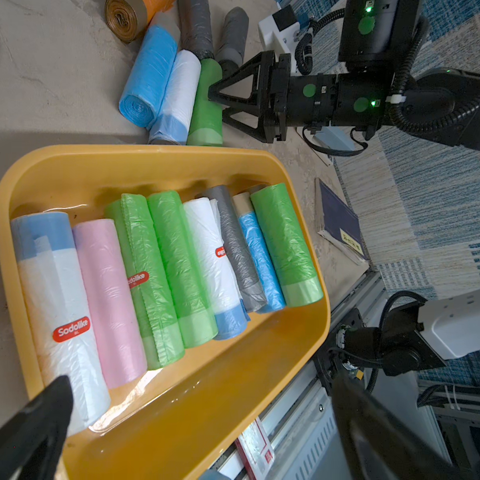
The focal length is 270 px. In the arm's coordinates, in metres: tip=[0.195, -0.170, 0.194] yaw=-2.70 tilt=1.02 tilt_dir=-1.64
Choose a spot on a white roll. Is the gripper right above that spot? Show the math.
White roll: at (45, 247)
Spot straight below the gripper: (87, 363)
Offset right in the image ≈ -0.042 m
Offset up in the image ≈ 0.074 m
Image right, in the arm's axes = (cos(yaw), sin(yaw)) = (cos(-2.70), sin(-2.70)) = (-0.904, -0.427)
Image up, in the arm's axes = (-sin(yaw), cos(yaw)) = (0.427, -0.904)
Move = offset right × image right + offset up × image up = -0.042 × (-0.904, -0.427) + 0.074 × (0.427, -0.904) = (0.070, -0.049) m
Goal = tip + move = (0.195, -0.170) + (0.070, -0.049) = (0.265, -0.219) m
Length of the move = √(0.070² + (-0.049)²) = 0.085 m
Lined up (within 0.02 m)? 0.085 ≥ 0.02, so no
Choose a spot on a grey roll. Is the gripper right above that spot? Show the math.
Grey roll: at (236, 249)
Spot straight below the gripper: (87, 363)
Offset right in the image ≈ 0.154 m
Offset up in the image ≈ 0.111 m
Image right, in the arm's axes = (cos(yaw), sin(yaw)) = (cos(-2.70), sin(-2.70)) = (-0.904, -0.427)
Image up, in the arm's axes = (-sin(yaw), cos(yaw)) = (0.427, -0.904)
Move = offset right × image right + offset up × image up = 0.154 × (-0.904, -0.427) + 0.111 × (0.427, -0.904) = (-0.092, -0.166) m
Goal = tip + move = (0.195, -0.170) + (-0.092, -0.166) = (0.103, -0.336) m
Length of the move = √((-0.092)² + (-0.166)²) = 0.190 m
Lined up (within 0.02 m)? 0.190 ≥ 0.02, so no
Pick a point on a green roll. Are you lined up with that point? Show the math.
Green roll: at (274, 209)
Spot straight below the gripper: (87, 363)
Offset right in the image ≈ 0.194 m
Offset up in the image ≈ 0.159 m
Image right, in the arm's axes = (cos(yaw), sin(yaw)) = (cos(-2.70), sin(-2.70)) = (-0.904, -0.427)
Image up, in the arm's axes = (-sin(yaw), cos(yaw)) = (0.427, -0.904)
Move = offset right × image right + offset up × image up = 0.194 × (-0.904, -0.427) + 0.159 × (0.427, -0.904) = (-0.107, -0.227) m
Goal = tip + move = (0.195, -0.170) + (-0.107, -0.227) = (0.088, -0.397) m
Length of the move = √((-0.107)² + (-0.227)²) = 0.251 m
Lined up (within 0.02 m)? 0.251 ≥ 0.02, so no
